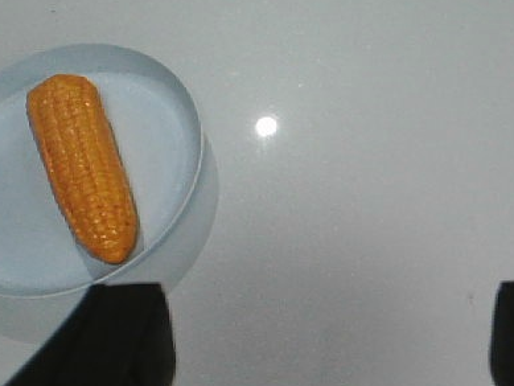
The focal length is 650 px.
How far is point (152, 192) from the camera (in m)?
0.42
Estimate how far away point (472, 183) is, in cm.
41.3
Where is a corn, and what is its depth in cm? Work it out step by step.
Location: (72, 128)
Edge pixels: (53, 75), (116, 262)
Size in the image = sqrt((116 - 53)^2 + (262 - 75)^2) = 197 px
Real size ≈ 13.0 cm
Depth = focal length * real size / size in the image = 650 * 13.0 / 197 = 42.9 cm
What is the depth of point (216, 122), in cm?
44.9
